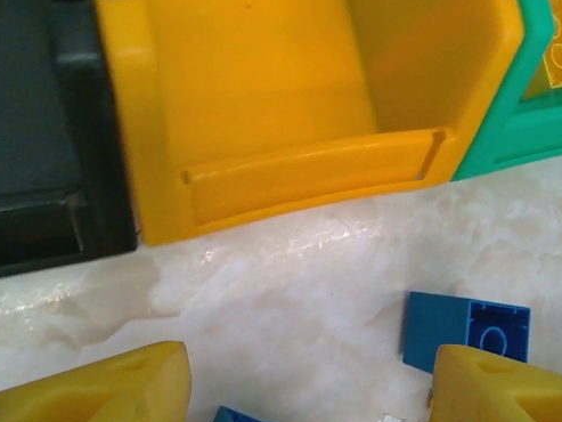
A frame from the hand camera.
[request] With the camera's rightward direction counted as positive, is the sideways correction the gripper needs to line up with the blue brick @ (438, 321) negative or positive?
1) negative 2) positive
[reply] 2
[request] Is the blue brick @ (438, 321) closer to the image's left edge than to its right edge?
1) yes 2) no
[reply] 2
